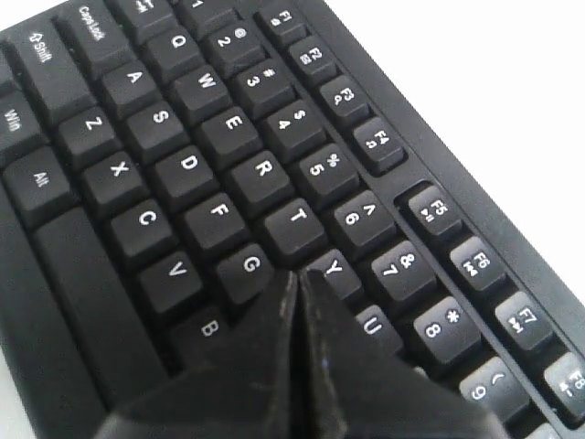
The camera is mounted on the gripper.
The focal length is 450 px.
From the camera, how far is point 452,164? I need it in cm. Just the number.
14.3
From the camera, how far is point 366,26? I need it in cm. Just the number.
18.4
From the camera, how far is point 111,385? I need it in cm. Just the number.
11.8
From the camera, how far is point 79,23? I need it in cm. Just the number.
15.7
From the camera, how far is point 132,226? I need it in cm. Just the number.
13.2
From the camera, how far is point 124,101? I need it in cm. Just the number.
14.6
